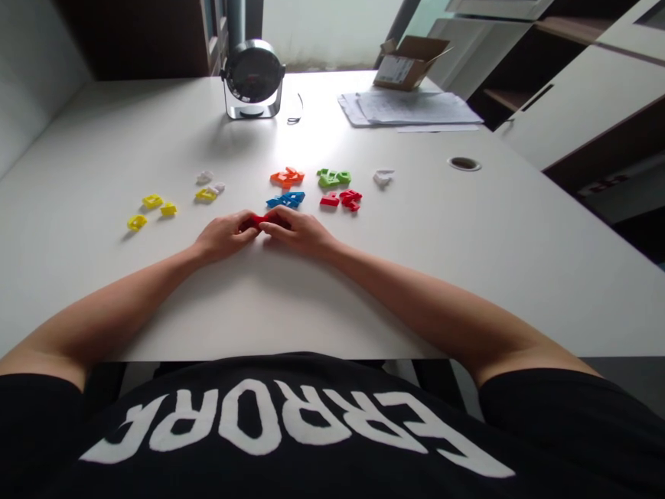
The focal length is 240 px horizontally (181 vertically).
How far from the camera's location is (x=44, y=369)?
14.2cm

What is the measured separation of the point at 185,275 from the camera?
30.3 cm

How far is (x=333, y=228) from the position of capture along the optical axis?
0.477 metres

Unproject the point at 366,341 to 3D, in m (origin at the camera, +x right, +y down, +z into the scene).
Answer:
(0.041, 0.162, 0.349)

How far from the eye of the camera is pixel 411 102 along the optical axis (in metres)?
0.851

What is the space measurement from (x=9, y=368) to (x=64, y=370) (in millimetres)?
47

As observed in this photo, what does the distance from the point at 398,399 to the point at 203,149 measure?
71.4 cm

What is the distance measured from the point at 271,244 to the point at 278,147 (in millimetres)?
387

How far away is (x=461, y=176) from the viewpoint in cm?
65.7

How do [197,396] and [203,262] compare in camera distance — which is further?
[203,262]

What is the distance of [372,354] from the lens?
338mm

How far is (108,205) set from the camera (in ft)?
1.205

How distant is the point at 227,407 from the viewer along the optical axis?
201 millimetres

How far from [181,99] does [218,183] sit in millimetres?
558

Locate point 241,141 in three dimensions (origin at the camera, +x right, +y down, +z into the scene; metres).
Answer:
(-0.231, -0.379, 0.605)

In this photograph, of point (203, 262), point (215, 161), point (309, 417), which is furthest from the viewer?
point (215, 161)

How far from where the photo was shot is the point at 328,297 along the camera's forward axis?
37.1 cm

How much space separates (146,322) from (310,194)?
440mm

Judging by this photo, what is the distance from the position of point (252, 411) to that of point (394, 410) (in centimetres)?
14.0

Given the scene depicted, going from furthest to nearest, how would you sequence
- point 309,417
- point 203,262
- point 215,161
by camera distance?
point 215,161 → point 203,262 → point 309,417

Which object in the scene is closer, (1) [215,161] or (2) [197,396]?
(2) [197,396]

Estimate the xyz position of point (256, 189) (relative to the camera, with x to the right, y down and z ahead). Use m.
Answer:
(-0.153, -0.169, 0.492)
